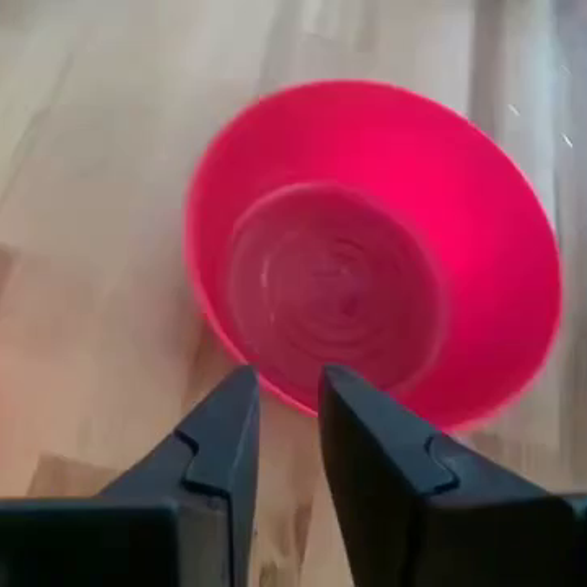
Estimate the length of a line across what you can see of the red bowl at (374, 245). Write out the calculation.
Physical size ≈ 11.8 cm
Opposite edges: (186, 228), (558, 273)
Apparent size = √((558 - 186)² + (273 - 228)²) = 375 px
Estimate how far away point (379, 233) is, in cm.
21.2
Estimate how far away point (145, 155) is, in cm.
21.1
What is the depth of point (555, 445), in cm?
19.5
